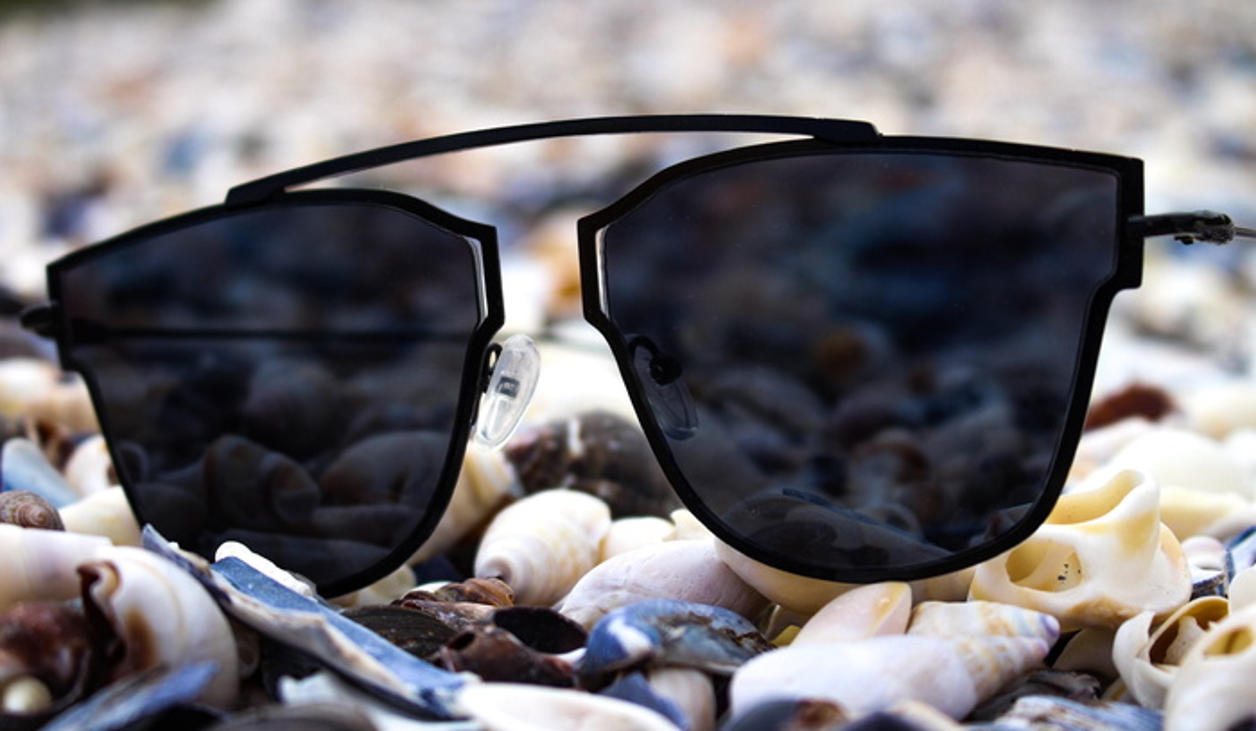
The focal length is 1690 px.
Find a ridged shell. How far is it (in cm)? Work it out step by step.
Pixel: (1093, 559)
Opposite edges: (971, 588), (1176, 539)
Apparent size = sqrt((1176 - 971)^2 + (588 - 539)^2) = 211 px
Real size: about 2.1 cm
Distance = focal length * real size / apparent size = 1690 * 2.1 / 211 = 16.8 cm
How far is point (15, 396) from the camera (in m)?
0.258
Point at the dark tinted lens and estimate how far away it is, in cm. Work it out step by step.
Pixel: (860, 343)
Opposite edges: (627, 369), (1086, 315)
Apparent size = sqrt((1086 - 627)^2 + (369 - 315)^2) = 462 px
Real size: about 5.7 cm
Distance = focal length * real size / apparent size = 1690 * 5.7 / 462 = 20.9 cm
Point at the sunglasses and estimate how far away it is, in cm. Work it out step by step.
Pixel: (706, 304)
Opposite edges: (69, 367), (1253, 232)
Apparent size = sqrt((1253 - 69)^2 + (367 - 232)^2) = 1192 px
Real size: about 15.0 cm
Distance = focal length * real size / apparent size = 1690 * 15.0 / 1192 = 21.3 cm
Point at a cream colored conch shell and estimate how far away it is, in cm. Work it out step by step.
Pixel: (889, 670)
Opposite edges: (734, 681), (1039, 663)
Apparent size = sqrt((1039 - 734)^2 + (681 - 663)^2) = 306 px
Real size: about 2.8 cm
Distance = focal length * real size / apparent size = 1690 * 2.8 / 306 = 15.5 cm
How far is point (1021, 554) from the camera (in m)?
0.180
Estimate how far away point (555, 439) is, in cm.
22.8
